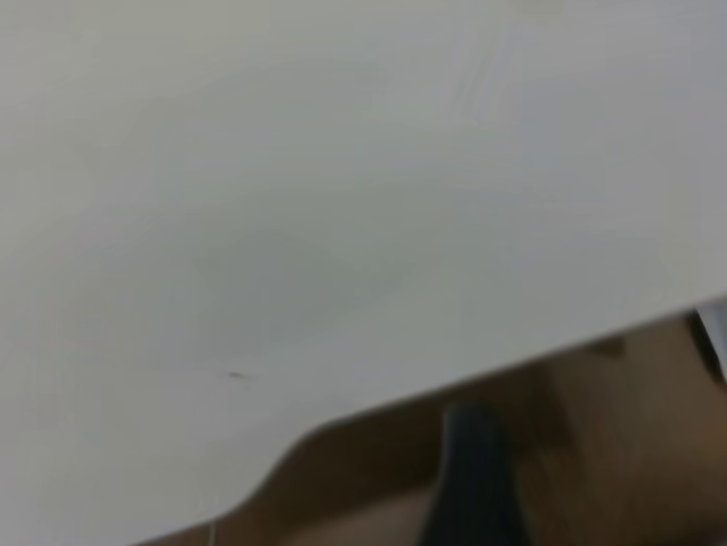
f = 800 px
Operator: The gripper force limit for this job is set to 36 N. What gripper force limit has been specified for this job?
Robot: 36 N
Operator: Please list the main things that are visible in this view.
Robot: Pale surface, brown area, dark blurry shape
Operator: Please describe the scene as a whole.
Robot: A smooth, pale surface with a small dark mark fills most of the view, and its lower edge has a stepped outline. Beyond that edge is a brown area, with a blurry dark shape in front of it at the bottom. The image is out of focus, so few details can be made out.
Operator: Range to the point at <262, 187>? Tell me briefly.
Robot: Depth: 41.1 centimeters.
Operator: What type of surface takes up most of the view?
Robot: A smooth, pale greyish-white surface
